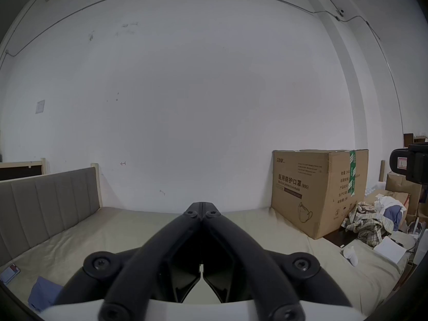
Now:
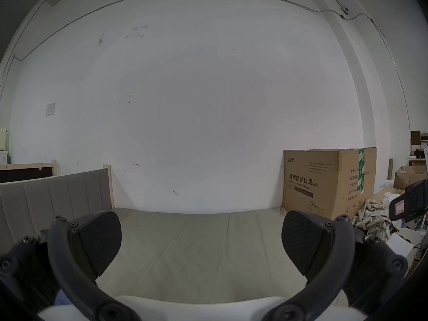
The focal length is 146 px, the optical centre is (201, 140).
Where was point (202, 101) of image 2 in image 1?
[190, 99]
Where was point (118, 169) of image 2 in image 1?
[105, 168]
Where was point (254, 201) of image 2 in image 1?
[242, 201]
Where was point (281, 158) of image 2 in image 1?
[271, 158]
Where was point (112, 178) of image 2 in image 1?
[100, 177]
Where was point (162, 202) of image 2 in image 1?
[149, 201]
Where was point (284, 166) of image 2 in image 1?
[273, 167]
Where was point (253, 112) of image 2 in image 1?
[242, 111]
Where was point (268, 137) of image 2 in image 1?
[257, 137]
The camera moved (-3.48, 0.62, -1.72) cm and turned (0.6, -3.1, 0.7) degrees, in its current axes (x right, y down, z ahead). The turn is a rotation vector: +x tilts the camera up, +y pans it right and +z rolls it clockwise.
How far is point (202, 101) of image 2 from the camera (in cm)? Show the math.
Match in image 1: (190, 99)
Lens distortion: small
With the camera's turn undone = (190, 99) rotated by (-0.6, 3.1, -0.7) degrees = (197, 101)
Disparity in x = 197 - 202 = -5 px, too small to triangulate
Depth: about 116.8 cm
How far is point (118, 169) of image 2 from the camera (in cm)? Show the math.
Match in image 1: (105, 168)
Lens distortion: too large to triangulate
Depth: about 114.2 cm
